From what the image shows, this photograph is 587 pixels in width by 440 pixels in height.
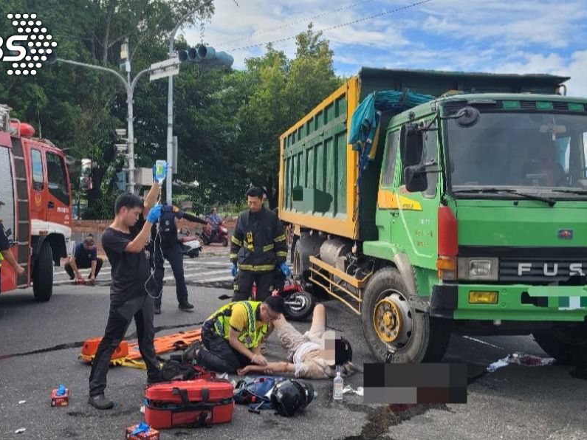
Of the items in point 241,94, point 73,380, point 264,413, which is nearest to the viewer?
point 264,413

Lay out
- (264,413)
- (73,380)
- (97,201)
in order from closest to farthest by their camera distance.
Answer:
(264,413)
(73,380)
(97,201)

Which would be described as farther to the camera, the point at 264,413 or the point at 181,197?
the point at 181,197

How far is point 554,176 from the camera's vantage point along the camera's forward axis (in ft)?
17.0

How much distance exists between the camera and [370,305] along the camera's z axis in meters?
6.07

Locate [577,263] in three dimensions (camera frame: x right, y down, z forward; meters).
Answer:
(2.22, 0.34, 4.91)

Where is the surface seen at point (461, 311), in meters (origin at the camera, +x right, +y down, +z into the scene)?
(1.30, 0.71, 4.89)

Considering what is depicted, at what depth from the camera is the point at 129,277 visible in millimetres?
4908

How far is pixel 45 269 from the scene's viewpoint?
32.6 ft

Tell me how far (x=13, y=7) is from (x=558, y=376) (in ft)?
67.3

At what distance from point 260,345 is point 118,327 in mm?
1465

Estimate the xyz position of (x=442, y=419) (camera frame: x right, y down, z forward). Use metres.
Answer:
(1.09, 1.45, 4.58)

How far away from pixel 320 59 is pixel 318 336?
26.3 m

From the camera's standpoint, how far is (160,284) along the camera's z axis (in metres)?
8.46

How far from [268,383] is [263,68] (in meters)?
32.3

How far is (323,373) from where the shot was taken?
560 cm

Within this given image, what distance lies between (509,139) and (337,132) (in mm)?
2691

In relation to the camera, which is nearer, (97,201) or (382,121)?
(382,121)

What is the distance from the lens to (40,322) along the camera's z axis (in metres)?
8.41

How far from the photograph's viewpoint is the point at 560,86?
7.14 m

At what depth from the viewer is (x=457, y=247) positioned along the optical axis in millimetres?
4830

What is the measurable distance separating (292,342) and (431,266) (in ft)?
5.66

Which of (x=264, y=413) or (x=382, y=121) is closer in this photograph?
(x=264, y=413)
